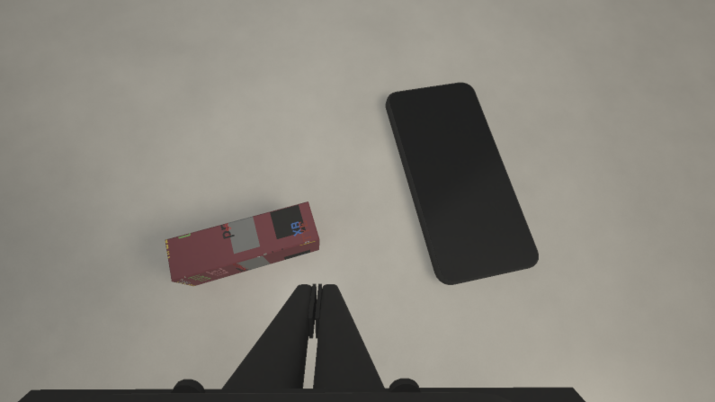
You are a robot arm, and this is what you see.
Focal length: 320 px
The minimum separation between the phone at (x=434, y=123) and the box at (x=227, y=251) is 0.077 metres.
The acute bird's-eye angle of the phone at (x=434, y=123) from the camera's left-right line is 77°.
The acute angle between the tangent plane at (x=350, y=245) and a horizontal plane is 0°.
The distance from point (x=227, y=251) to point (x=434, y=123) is 0.184 metres.
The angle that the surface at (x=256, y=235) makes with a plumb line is 90°.
